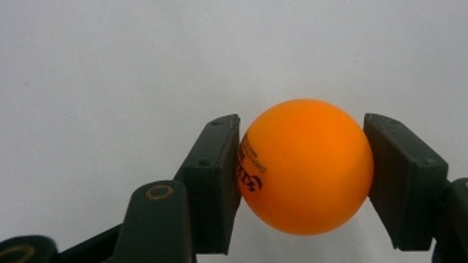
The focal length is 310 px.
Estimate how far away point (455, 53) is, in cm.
15.8
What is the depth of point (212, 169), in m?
0.076
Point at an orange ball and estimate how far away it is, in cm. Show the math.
Pixel: (306, 165)
Opposite edges: (238, 167), (373, 167)
Size in pixels = 373 - 238 = 135 px
Real size ~ 4.1 cm
Depth = focal length * real size / size in pixels = 310 * 4.1 / 135 = 9.4 cm
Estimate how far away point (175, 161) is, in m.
0.160
